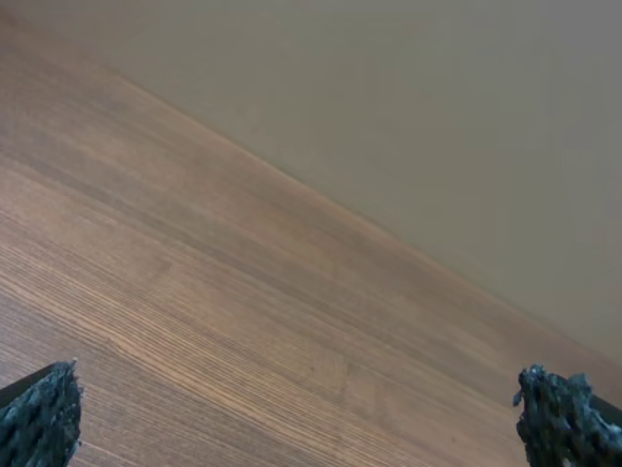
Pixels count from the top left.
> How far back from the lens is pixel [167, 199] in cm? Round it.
Pixel [167, 199] sits about 43 centimetres away.
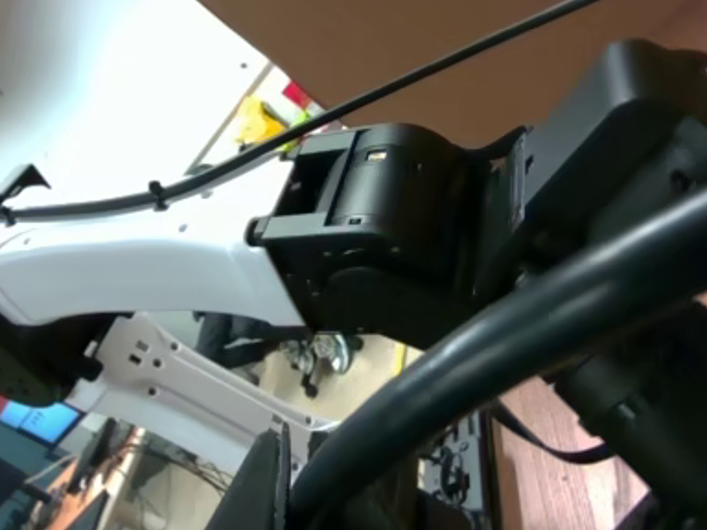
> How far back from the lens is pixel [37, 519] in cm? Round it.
Pixel [37, 519] sits about 184 centimetres away.
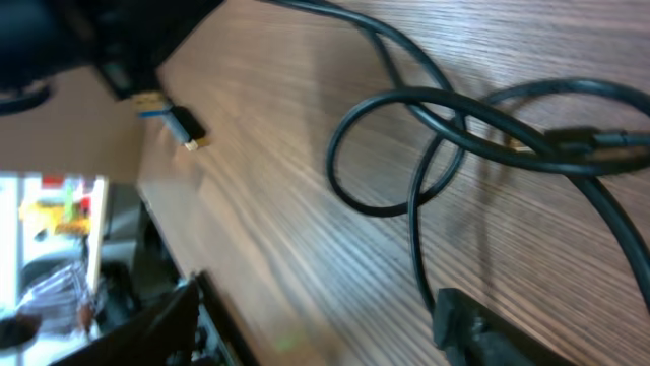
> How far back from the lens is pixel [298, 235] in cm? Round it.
Pixel [298, 235] sits about 29 centimetres away.
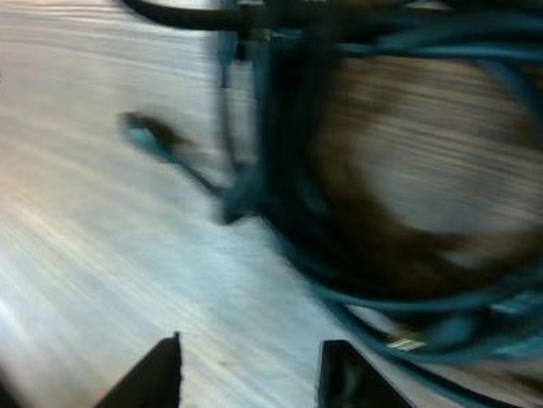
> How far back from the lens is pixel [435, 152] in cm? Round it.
Pixel [435, 152] sits about 13 centimetres away.
